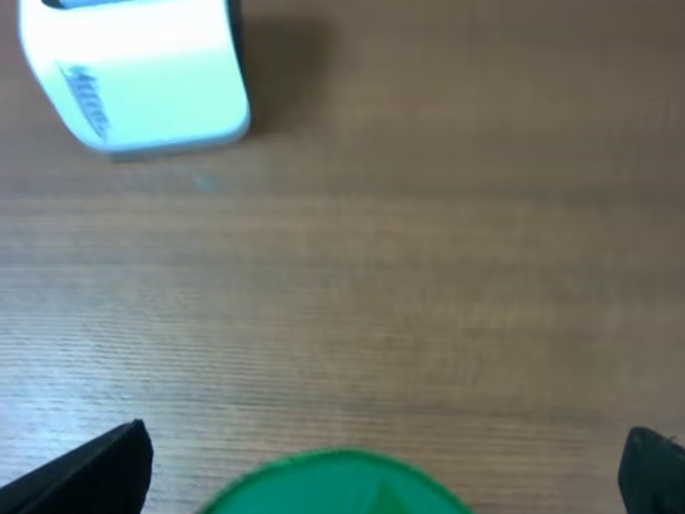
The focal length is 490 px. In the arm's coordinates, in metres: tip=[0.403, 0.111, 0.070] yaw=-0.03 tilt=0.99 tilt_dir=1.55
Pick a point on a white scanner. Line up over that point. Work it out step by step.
White scanner: at (134, 59)
Where the gripper would land: (386, 502)
Offset right in the image: about -0.113 m
Offset up in the image: about 0.172 m
Image right, in the arm's axes = (cos(yaw), sin(yaw)) = (cos(-0.03), sin(-0.03)) = (1.000, -0.030)
Image up, in the arm's axes = (-sin(yaw), cos(yaw)) = (0.030, 1.000)
Move = offset right * image right + offset up * image up = -0.113 * (1.000, -0.030) + 0.172 * (0.030, 1.000) = (-0.108, 0.175) m
Target = tip + move = (0.403, 0.111) + (-0.108, 0.175) = (0.295, 0.286) m
Distance to move = sqrt((-0.108)^2 + 0.175^2) = 0.206 m
Lined up to begin with (within 0.02 m)? 0.206 >= 0.02, so no
